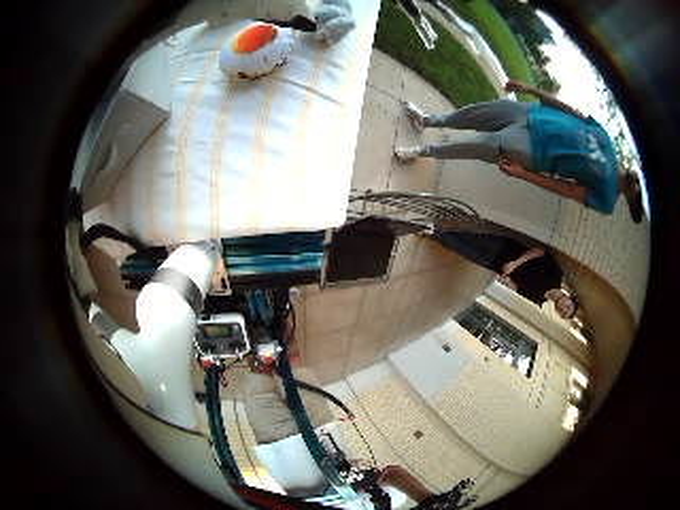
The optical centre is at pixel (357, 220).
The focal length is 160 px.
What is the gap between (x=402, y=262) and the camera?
1.63m

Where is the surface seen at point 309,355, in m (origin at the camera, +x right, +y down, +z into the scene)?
(-0.524, 1.371, 1.500)

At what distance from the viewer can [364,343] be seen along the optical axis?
1900 millimetres

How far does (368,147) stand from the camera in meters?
1.05

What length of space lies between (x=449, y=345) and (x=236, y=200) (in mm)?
4002

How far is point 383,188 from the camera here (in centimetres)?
121.4

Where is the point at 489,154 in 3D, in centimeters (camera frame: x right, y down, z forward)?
(76.1, -45.9, 66.4)

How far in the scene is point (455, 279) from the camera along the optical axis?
8.591ft

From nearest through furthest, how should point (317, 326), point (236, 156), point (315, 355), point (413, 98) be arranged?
point (236, 156), point (413, 98), point (317, 326), point (315, 355)

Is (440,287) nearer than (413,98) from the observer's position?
No

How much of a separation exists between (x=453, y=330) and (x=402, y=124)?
428.2 centimetres

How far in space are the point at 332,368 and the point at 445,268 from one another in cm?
220.6

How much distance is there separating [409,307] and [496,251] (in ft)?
4.52

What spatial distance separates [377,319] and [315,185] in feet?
6.37

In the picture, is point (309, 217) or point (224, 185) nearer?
point (224, 185)

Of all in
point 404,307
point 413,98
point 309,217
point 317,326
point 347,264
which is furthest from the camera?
point 404,307

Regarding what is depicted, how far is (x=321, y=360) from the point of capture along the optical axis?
1.64 meters

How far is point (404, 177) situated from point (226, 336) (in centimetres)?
146.6

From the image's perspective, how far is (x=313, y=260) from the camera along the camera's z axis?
37.6cm

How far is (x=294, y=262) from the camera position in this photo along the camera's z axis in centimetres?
35.3

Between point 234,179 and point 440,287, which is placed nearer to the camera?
point 234,179

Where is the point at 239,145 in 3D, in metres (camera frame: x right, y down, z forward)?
(-0.169, -0.130, 0.179)

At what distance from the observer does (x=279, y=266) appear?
0.34 metres
